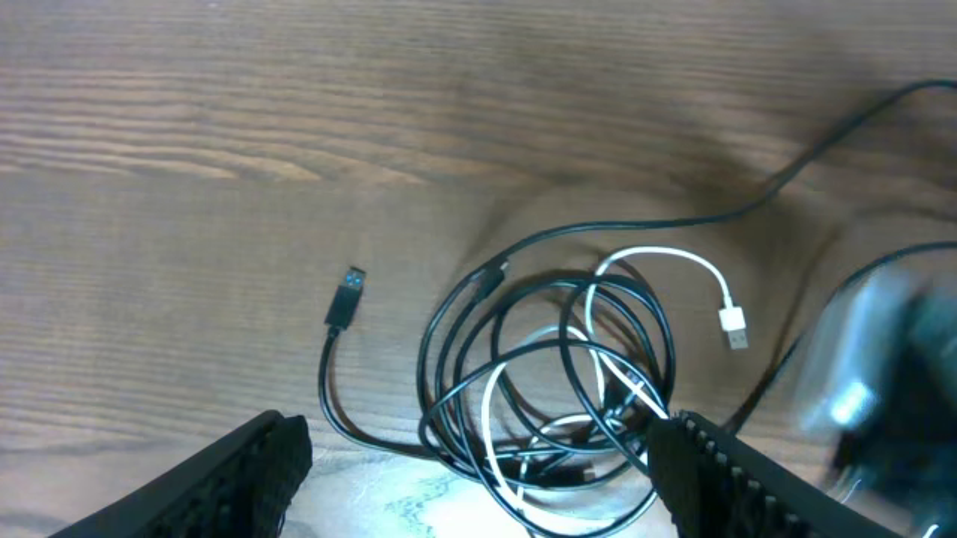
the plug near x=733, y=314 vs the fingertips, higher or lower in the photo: higher
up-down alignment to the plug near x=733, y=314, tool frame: 0.093 m down
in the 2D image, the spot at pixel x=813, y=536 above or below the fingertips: below
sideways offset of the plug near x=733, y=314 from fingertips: 0.164 m right
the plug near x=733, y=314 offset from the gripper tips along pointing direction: 0.199 m
